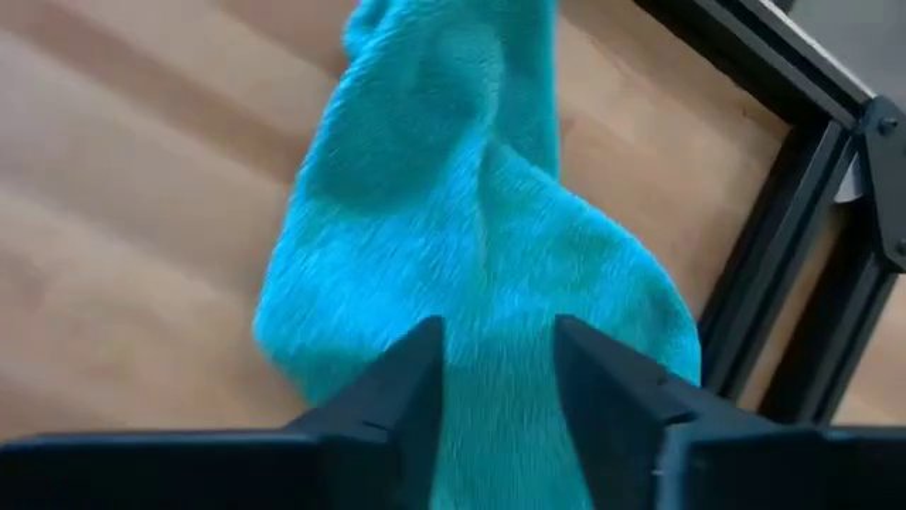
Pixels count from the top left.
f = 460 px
The teal microfiber towel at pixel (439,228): how far in front of the fingers, along the direction the hand points?
Roughly 5.6 cm.
Relative to the gripper, how far over to the left or right is the teal microfiber towel?
Left: 1.9 cm.
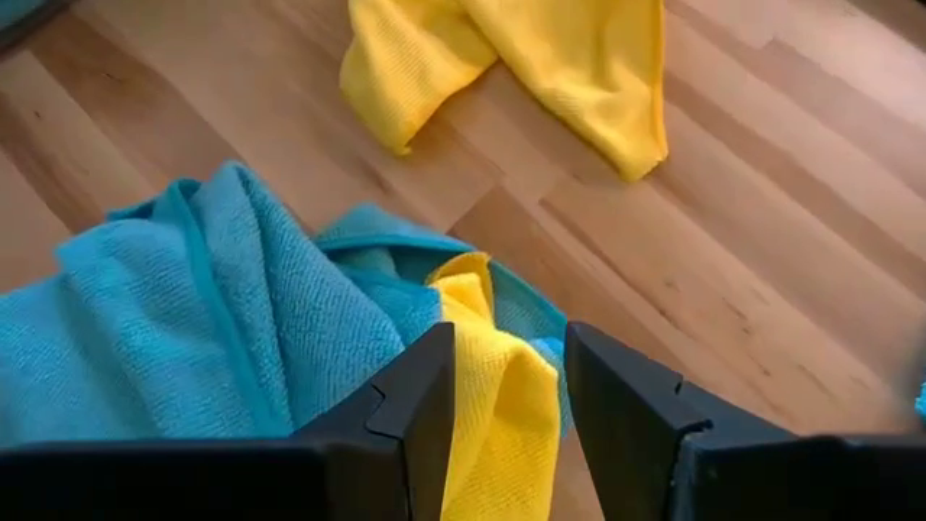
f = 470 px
The yellow towel at pixel (580,45): how far in front of the fingers, along the direction the hand points?
Roughly 17.1 cm.
Relative to the gripper, how far over to the left or right is the yellow towel at pixel (580,45)?
Right: 4.5 cm.
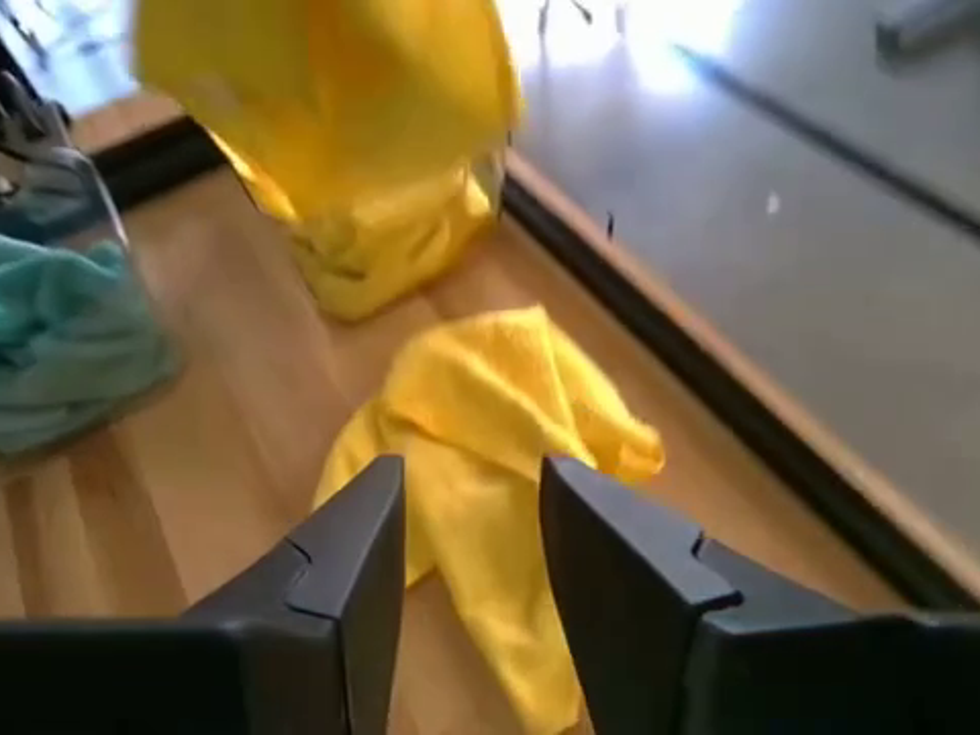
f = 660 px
The yellow towel at pixel (499,399): how far in front of the fingers, along the direction the hand points?
Roughly 26.2 cm.
Relative to the gripper, how far over to the left or right is the yellow towel at pixel (499,399)?
Right: 3.5 cm.
